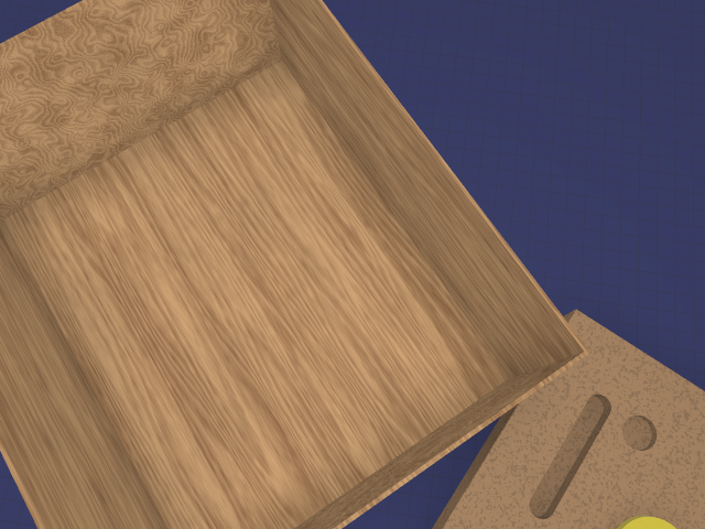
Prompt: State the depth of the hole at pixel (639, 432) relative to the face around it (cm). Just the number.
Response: 0.7

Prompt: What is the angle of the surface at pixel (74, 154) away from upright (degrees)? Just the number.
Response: 0

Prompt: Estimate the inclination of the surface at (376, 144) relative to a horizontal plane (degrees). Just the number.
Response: 90

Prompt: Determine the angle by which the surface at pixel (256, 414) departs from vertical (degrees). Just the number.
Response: 90

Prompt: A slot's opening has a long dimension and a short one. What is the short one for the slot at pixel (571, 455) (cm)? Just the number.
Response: 1.6

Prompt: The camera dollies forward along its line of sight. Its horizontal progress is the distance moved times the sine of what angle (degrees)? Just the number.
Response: 15

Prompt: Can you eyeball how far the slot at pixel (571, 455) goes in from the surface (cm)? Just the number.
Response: 1.4

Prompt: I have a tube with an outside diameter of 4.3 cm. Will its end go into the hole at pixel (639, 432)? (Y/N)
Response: N.

